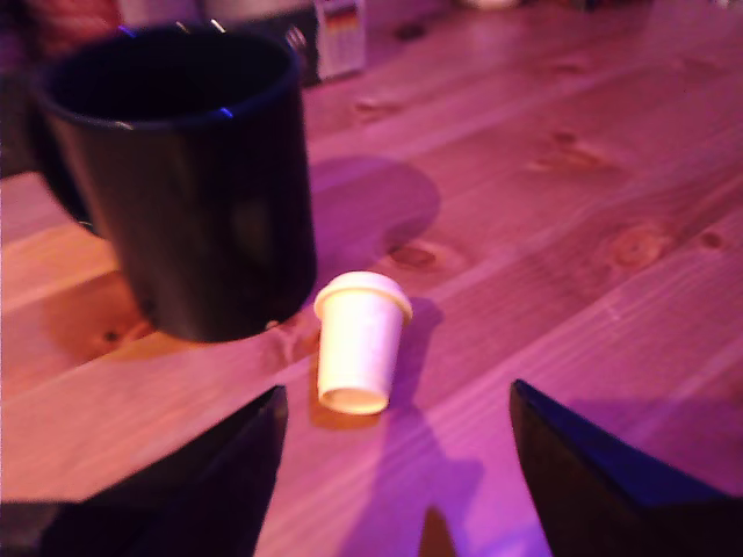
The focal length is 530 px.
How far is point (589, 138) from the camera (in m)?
0.328
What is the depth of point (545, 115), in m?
0.348
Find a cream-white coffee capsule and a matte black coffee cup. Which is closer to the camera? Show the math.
Cream-white coffee capsule: pixel (358, 341), depth ≈ 17.7 cm
Matte black coffee cup: pixel (185, 173), depth ≈ 15.7 cm
Depths: 15.7 < 17.7
Closer to the camera: matte black coffee cup
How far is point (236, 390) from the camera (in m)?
0.194
